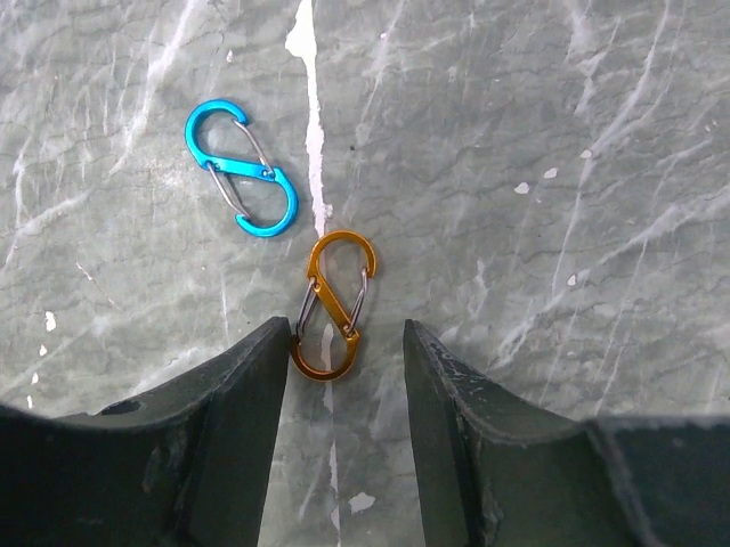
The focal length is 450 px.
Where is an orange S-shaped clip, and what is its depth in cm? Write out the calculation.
Location: (317, 290)
Opposite edges: (315, 380), (350, 231)
Apparent span = sqrt((350 - 315)**2 + (380 - 231)**2) = 153 px
True span ~ 5.2 cm
Distance = focal length * true span / apparent span = 450 * 5.2 / 153 = 15.3 cm
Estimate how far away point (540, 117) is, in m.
0.150
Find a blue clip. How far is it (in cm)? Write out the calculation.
Location: (217, 164)
Opposite edges: (199, 105), (282, 230)
Apparent span = sqrt((282 - 199)**2 + (230 - 105)**2) = 150 px
True span ~ 5.2 cm
Distance = focal length * true span / apparent span = 450 * 5.2 / 150 = 15.6 cm
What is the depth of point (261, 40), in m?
0.154
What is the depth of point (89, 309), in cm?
16.0
